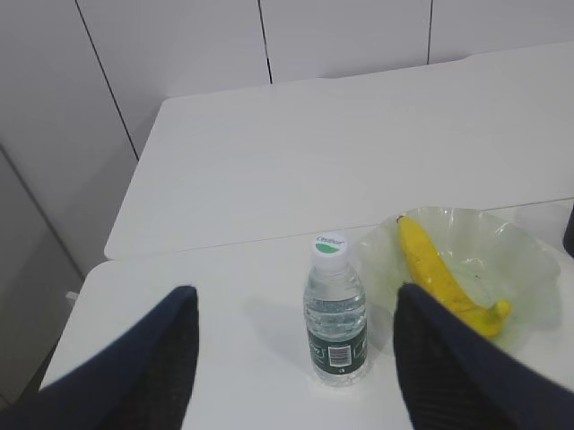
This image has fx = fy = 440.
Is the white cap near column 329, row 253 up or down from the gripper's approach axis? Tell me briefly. Go down.
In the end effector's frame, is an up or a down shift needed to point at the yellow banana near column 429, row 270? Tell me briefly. It's down.
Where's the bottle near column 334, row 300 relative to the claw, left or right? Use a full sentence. The lateral correction needed for the bottle near column 334, row 300 is to the right.
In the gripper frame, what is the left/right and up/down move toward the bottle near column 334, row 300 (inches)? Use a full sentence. It's 1.5 in right and 5.7 in down in the gripper's frame.
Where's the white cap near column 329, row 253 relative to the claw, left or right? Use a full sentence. The lateral correction needed for the white cap near column 329, row 253 is to the right.
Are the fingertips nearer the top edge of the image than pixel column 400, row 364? Yes.
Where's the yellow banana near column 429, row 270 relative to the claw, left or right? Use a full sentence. The lateral correction needed for the yellow banana near column 429, row 270 is to the right.
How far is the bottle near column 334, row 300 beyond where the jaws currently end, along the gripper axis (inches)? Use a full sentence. Along where the gripper points, the separation between its tips and the bottle near column 334, row 300 is 8.8 in.
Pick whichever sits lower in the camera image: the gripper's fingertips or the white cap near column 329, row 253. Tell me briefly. In the camera image, the gripper's fingertips appear lower than the white cap near column 329, row 253.
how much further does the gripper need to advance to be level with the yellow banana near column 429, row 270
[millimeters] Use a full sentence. The remaining forward travel before the fingers are even with the yellow banana near column 429, row 270 is 346 mm.
